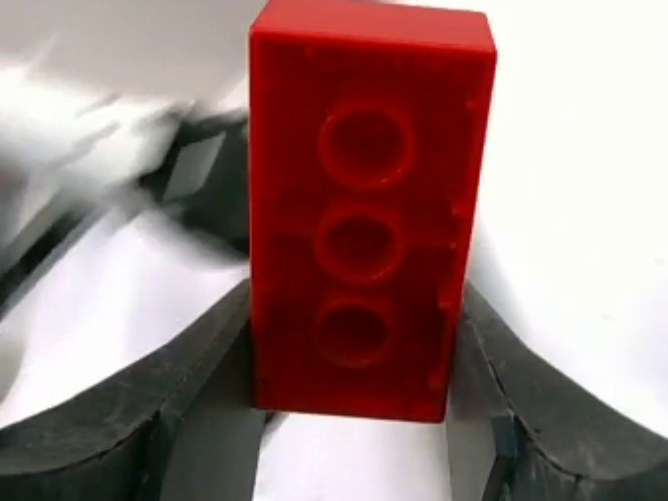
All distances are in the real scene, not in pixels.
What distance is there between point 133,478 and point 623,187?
0.385m

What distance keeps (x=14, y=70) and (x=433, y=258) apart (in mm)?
451

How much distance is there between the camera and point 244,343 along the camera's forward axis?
12.2 cm

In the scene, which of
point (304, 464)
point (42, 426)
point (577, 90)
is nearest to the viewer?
point (42, 426)

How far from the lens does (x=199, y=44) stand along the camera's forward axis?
77.5 cm

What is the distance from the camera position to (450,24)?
0.108 meters

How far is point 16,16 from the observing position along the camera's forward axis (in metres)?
0.730

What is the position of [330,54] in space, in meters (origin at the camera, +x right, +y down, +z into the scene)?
(0.000, -0.026, 0.101)

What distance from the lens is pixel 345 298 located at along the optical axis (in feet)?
0.399

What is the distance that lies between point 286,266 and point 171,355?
23 mm

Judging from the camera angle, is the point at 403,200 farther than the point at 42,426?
Yes

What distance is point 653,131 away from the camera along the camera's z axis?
41.1cm

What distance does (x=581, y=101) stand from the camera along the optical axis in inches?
18.04

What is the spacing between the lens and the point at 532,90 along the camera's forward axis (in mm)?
496

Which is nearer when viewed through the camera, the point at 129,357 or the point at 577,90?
the point at 577,90

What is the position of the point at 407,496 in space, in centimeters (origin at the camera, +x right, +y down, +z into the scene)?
(4.1, 13.3, 43.1)

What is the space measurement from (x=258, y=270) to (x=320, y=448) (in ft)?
1.309

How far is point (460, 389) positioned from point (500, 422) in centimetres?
3.3

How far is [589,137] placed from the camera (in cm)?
44.3

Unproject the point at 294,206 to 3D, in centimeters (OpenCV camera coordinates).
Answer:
(-0.6, -0.6, 11.4)

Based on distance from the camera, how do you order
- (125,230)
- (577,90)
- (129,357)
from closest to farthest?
(577,90) < (129,357) < (125,230)

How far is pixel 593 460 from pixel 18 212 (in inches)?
48.11
